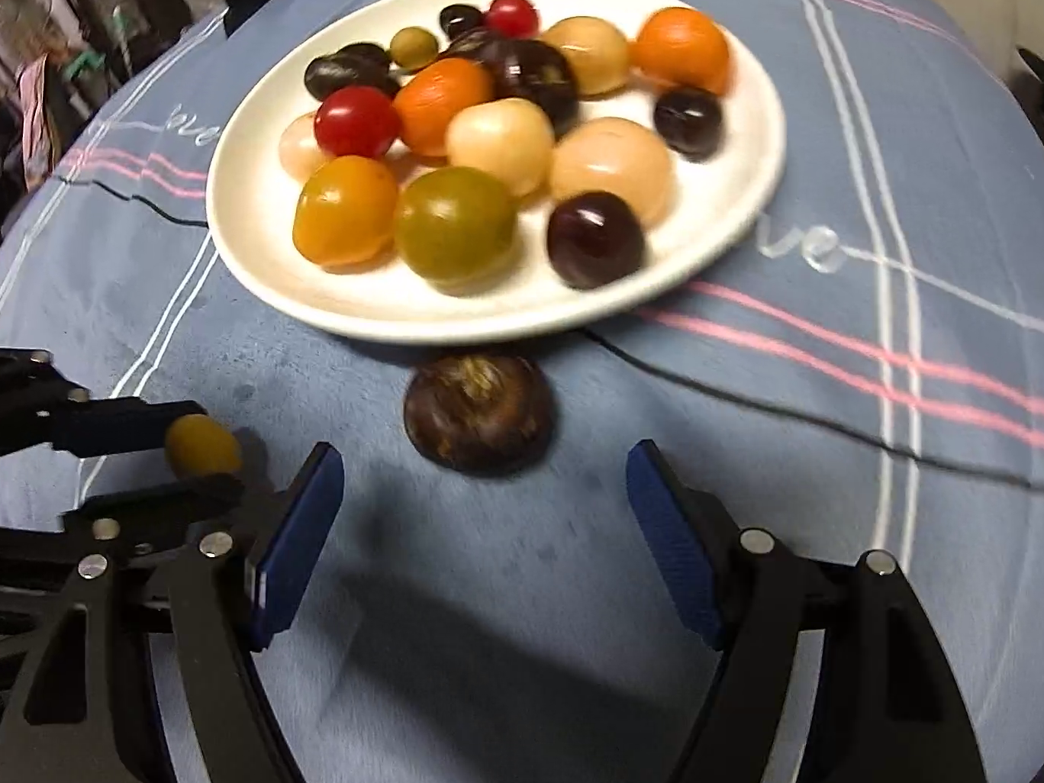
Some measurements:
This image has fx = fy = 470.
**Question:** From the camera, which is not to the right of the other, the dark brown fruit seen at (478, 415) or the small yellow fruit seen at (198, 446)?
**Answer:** The small yellow fruit.

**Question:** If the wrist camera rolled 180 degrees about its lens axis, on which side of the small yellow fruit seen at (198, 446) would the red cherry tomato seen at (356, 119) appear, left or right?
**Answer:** Left.

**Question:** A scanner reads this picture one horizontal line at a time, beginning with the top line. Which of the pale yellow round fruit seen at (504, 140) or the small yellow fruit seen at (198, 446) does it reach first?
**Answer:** The pale yellow round fruit.

